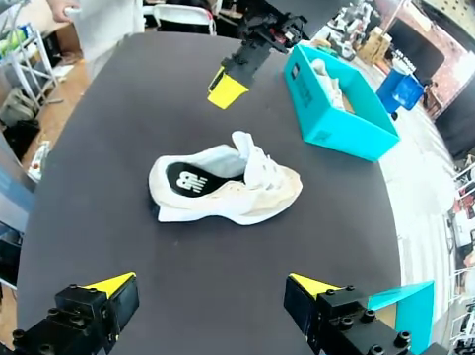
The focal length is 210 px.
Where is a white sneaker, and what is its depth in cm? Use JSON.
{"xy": [239, 186], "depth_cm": 30.3}
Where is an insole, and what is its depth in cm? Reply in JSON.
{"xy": [189, 181], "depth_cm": 33.2}
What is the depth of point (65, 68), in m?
1.617
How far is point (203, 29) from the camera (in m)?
1.063
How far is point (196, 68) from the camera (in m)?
0.568
